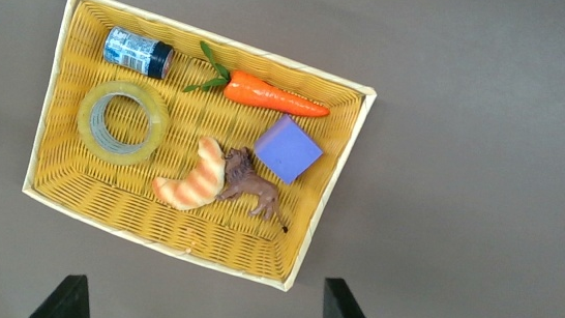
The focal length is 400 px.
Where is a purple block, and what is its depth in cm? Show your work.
Location: (286, 147)
Edges: (267, 130), (306, 169)
Span in pixels = sqrt((306 - 267)**2 + (169 - 130)**2) = 55 px
True span ~ 7.0 cm
Distance from the camera = focal length * true span / span in pixels = 400 * 7.0 / 55 = 50.9 cm
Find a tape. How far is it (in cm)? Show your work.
Location: (99, 140)
Edges: (78, 111), (165, 133)
Span in pixels = sqrt((165 - 78)**2 + (133 - 111)**2) = 90 px
True span ~ 11.6 cm
Distance from the camera = focal length * true span / span in pixels = 400 * 11.6 / 90 = 51.6 cm
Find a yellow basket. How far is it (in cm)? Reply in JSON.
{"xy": [101, 194], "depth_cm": 58.2}
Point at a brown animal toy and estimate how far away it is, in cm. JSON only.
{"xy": [241, 178], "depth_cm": 55.5}
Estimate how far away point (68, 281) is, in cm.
14.1
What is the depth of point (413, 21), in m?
0.527
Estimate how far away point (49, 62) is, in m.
0.564
